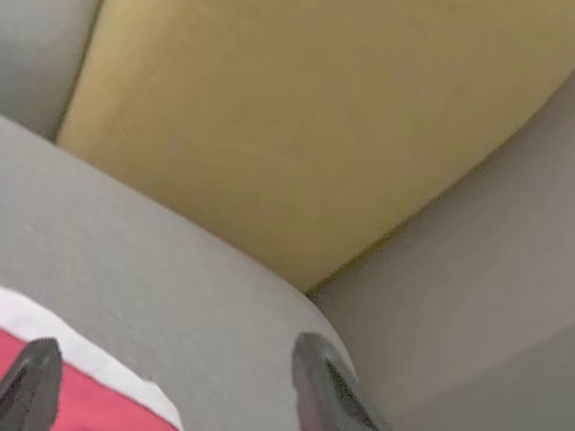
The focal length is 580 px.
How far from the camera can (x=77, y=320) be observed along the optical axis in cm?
31.6

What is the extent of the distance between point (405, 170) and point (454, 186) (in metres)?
0.099

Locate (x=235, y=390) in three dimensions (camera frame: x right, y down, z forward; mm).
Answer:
(-32, 114, 370)

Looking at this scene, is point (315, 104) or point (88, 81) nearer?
point (315, 104)

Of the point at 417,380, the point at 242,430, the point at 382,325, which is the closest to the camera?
the point at 242,430

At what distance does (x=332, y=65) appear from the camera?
44.7 centimetres

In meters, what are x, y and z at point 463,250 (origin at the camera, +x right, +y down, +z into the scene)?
(0.151, 0.033, 0.551)

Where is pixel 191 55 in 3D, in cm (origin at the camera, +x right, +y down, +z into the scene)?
(-7.2, -11.7, 44.3)

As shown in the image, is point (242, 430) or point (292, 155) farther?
point (292, 155)

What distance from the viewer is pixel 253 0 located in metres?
0.422

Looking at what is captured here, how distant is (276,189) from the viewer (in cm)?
50.5

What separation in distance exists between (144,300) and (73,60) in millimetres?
355

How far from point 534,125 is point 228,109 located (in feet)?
0.885

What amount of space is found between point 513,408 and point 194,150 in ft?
1.104

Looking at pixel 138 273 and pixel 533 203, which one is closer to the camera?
pixel 138 273

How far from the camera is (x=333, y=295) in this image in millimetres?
649

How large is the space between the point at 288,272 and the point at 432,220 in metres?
0.143

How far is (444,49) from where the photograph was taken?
0.456 metres

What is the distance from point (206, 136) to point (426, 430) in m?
0.319

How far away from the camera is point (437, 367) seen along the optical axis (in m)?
0.509

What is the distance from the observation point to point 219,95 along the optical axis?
0.454 metres

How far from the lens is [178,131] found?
0.470 metres

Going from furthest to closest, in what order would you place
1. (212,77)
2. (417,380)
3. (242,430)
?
(417,380)
(212,77)
(242,430)
